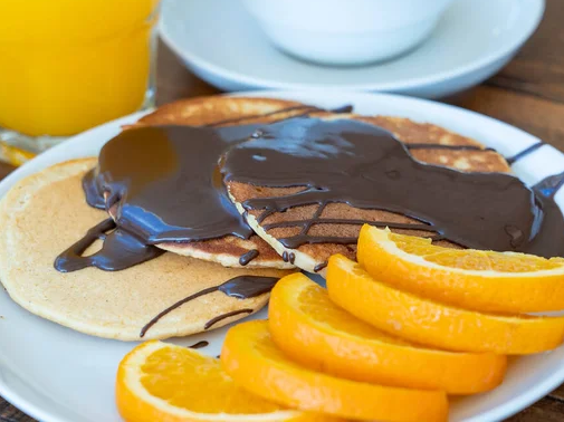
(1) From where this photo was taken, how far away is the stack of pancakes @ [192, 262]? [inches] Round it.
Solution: 17in.
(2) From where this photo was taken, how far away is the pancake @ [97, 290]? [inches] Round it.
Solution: 17in.
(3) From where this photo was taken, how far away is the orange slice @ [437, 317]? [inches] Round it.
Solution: 14in.
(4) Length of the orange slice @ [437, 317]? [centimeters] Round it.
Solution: 7cm.
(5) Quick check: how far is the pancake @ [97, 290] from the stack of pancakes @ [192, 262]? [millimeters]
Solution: 38mm.
